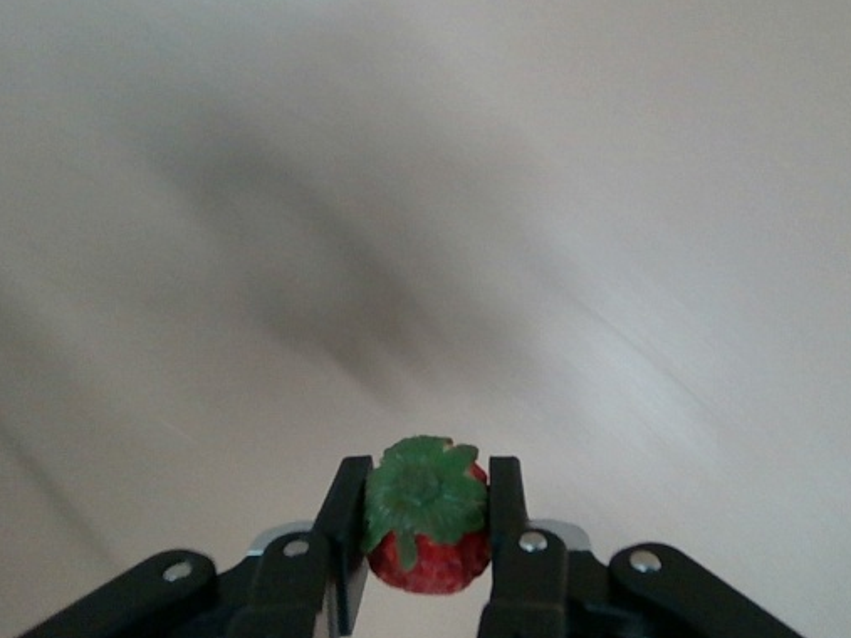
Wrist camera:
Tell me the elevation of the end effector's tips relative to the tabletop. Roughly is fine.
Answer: ~0.08 m
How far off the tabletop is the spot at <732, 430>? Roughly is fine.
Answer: ~0.00 m
